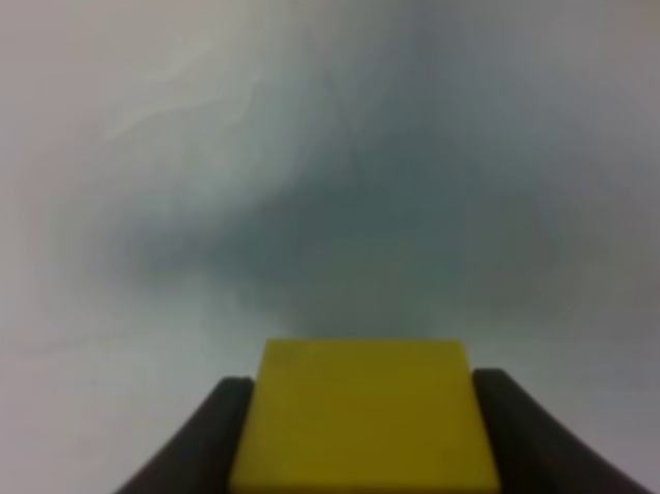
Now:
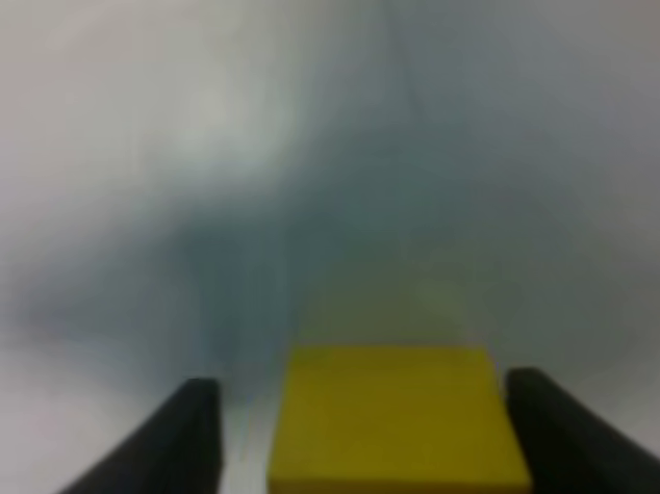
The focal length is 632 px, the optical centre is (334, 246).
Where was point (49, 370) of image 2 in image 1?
[82, 371]
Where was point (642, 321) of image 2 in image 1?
[529, 321]
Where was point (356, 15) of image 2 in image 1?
[306, 105]
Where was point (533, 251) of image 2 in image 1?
[443, 269]
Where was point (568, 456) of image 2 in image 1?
on the gripper
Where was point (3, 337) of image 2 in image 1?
[47, 345]
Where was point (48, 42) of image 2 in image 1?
[89, 127]
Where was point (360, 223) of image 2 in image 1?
[315, 251]
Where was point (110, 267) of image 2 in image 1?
[130, 289]
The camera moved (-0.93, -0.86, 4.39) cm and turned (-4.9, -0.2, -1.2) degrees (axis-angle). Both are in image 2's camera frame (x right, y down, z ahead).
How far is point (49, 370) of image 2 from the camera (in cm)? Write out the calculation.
Same point in image 1: (82, 371)
Lens distortion: small
Without the rotation = (82, 371) rotated by (4.9, 0.2, 1.2) degrees = (86, 310)
Parallax in y = 310 - 370 = -60 px
Pixels from centre = 310 - 246 = 64 px
Depth = (focal length × move down - pixels from centre × move ahead) / parallax = (632 × (-0.86) - 64 × 4.39) / (-60) = (-543.52 - 280.96) / (-60) = -824.48 / (-60) = 13.7 cm
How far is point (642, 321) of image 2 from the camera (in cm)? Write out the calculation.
Same point in image 1: (529, 321)
Lens distortion: small
Without the rotation = (529, 321) rotated by (4.9, 0.2, 1.2) degrees = (529, 271)
Parallax in x = 529 - 642 = -113 px
Pixels from centre = 529 - 334 = 195 px
Depth = (focal length × move right - pixels from centre × move ahead) / parallax = (632 × (-0.93) - 195 × 4.39) / (-113) = (-587.76 - 856.05) / (-113) = -1443.81 / (-113) = 12.8 cm
